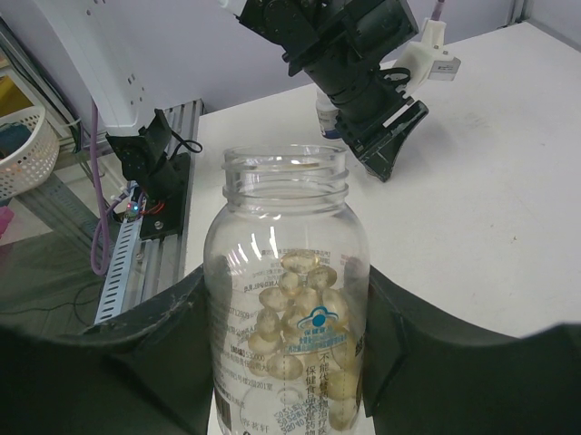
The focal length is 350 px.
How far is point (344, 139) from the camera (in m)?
0.458
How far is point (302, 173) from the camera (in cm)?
8.7
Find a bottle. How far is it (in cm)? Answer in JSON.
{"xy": [287, 254], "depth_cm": 9.1}
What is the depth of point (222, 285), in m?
0.098
